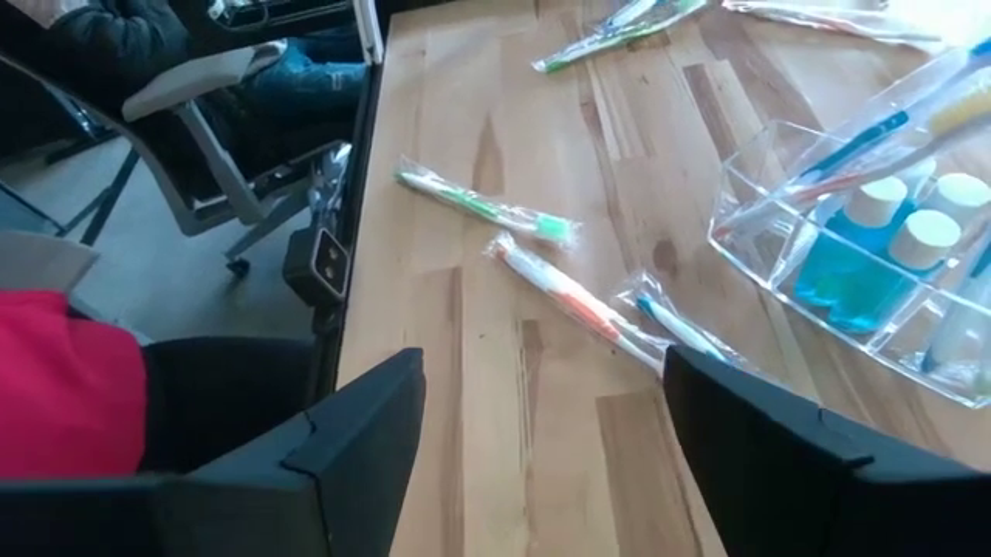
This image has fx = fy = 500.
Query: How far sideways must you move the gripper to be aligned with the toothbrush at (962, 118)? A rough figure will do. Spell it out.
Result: Right: eighteen centimetres
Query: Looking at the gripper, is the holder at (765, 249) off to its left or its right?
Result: Right
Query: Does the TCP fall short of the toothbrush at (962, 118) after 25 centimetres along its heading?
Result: No
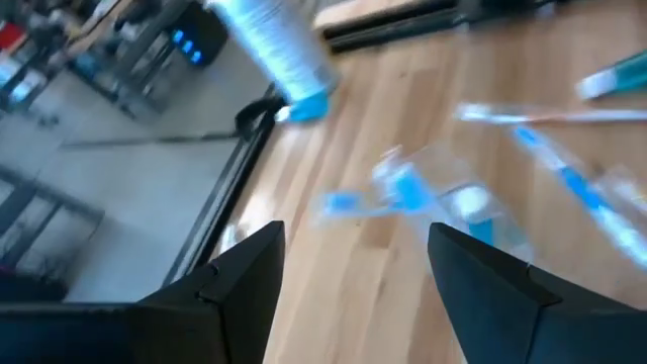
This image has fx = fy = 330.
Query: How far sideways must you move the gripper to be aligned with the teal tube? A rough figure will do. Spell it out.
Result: Right: twenty-nine centimetres
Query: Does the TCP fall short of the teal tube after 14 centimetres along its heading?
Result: Yes
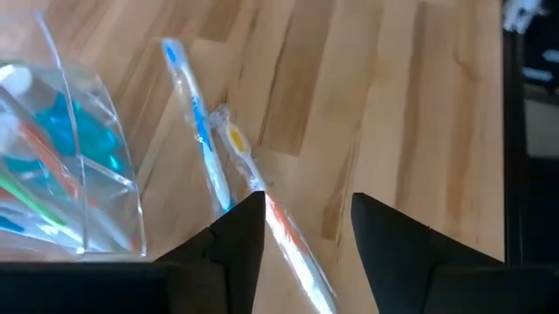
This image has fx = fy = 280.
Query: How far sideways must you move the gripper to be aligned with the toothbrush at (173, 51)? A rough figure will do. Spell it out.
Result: Left: twelve centimetres
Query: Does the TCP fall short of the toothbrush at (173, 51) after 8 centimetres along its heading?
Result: Yes
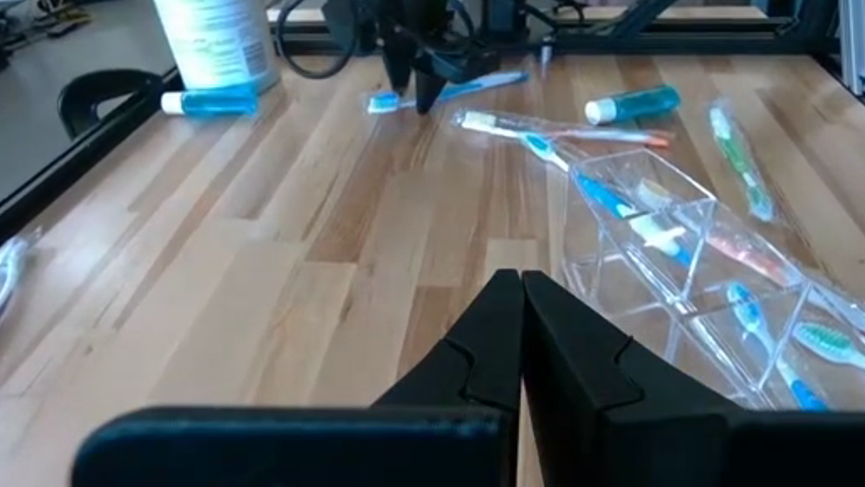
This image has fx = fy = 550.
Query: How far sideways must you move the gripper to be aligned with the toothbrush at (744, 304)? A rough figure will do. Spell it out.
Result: Right: sixteen centimetres
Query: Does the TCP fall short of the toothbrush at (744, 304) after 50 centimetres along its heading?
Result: No
